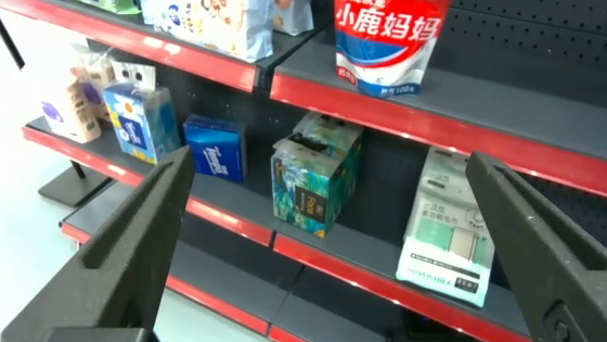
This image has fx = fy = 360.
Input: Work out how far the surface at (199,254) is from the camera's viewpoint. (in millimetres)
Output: Its depth is about 1126 millimetres.
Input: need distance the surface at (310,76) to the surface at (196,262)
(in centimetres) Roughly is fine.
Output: Around 79 centimetres, point to point.
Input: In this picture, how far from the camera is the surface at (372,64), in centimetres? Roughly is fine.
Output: The camera is 48 centimetres from the surface at (372,64).
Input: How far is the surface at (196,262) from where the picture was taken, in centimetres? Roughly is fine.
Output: Roughly 110 centimetres from the viewpoint.
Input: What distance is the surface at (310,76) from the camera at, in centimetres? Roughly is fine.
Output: 53 centimetres from the camera.
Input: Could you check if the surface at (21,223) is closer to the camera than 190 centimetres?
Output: yes
